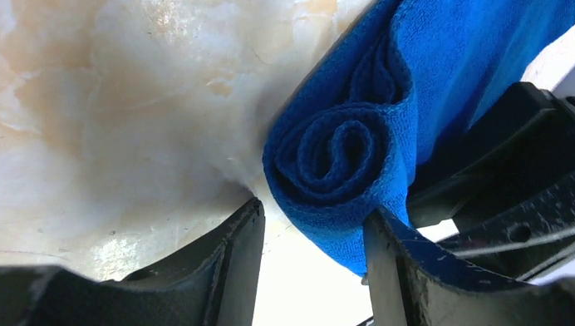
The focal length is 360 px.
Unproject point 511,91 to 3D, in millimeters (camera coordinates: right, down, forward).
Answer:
(114, -36, 173)

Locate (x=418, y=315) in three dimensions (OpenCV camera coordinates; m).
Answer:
(0.026, 0.031, 0.070)

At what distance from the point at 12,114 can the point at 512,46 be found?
0.780 feet

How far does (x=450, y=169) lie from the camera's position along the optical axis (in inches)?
7.33

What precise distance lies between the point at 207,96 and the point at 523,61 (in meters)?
0.230

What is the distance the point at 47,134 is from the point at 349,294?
0.248 metres

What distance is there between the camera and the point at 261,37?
11.2 centimetres

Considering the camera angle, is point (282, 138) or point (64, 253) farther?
point (282, 138)

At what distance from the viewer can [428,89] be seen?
6.62 inches

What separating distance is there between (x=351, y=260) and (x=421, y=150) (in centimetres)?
7.3

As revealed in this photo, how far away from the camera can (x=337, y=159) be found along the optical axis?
13.4 cm

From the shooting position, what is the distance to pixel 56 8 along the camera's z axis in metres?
0.078

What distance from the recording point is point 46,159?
0.092 meters

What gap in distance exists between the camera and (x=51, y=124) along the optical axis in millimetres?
89

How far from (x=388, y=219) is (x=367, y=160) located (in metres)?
0.028

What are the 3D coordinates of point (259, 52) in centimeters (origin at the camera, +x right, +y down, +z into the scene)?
(-0.9, -3.5, 11.5)

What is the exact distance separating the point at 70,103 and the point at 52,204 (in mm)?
29

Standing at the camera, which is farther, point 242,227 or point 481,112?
point 481,112

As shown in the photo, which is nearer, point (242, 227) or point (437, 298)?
point (437, 298)

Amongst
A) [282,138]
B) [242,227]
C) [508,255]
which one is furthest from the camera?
[508,255]

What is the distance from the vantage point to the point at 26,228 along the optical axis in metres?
0.098

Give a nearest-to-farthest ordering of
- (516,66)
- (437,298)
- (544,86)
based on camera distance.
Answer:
(437,298) → (516,66) → (544,86)

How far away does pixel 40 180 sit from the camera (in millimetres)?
94
